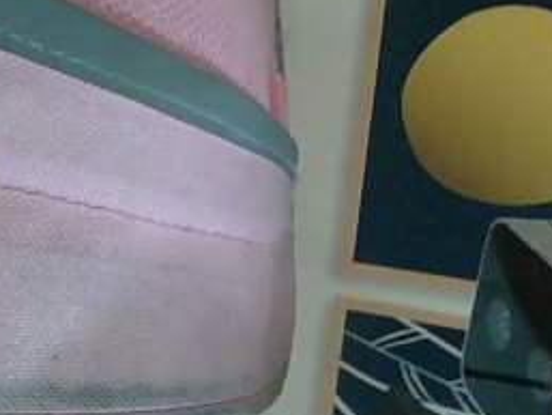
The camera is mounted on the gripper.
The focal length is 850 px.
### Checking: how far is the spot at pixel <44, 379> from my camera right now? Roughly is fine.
12 cm.

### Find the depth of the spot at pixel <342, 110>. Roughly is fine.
80 cm.

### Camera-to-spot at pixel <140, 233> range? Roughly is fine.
14 cm.

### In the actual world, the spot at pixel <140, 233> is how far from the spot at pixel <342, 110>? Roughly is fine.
68 cm.

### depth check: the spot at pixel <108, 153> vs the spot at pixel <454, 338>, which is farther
The spot at pixel <454, 338>.

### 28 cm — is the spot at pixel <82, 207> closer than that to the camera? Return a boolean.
True

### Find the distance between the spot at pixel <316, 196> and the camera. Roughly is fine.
80 cm.

